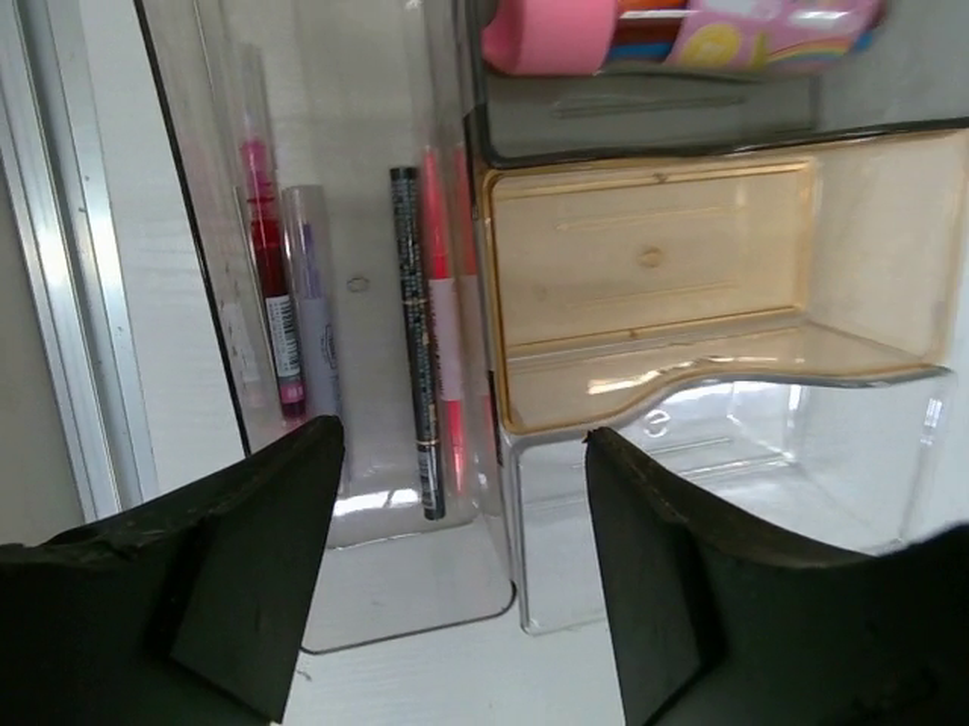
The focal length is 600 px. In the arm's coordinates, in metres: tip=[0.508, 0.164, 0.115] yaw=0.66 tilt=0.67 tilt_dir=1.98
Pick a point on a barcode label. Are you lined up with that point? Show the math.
Barcode label: at (280, 316)
Spot straight below the gripper: (428, 361)
Gap right in the picture ≈ -0.054 m
Gap up in the picture ≈ 0.019 m
Picture right, in the arm's axes = (cos(yaw), sin(yaw)) = (cos(0.66), sin(0.66)) = (0.790, 0.613)
Picture up, in the arm's axes = (-sin(yaw), cos(yaw)) = (-0.613, 0.790)
Move = gap right * picture right + gap up * picture up = -0.054 * (0.790, 0.613) + 0.019 * (-0.613, 0.790) = (-0.054, -0.018) m
Goal = tip + move = (0.508, 0.164) + (-0.054, -0.018) = (0.454, 0.146) m
Distance to move = sqrt((-0.054)^2 + (-0.018)^2) = 0.057 m
Lined up (within 0.02 m)? 0.057 >= 0.02, so no
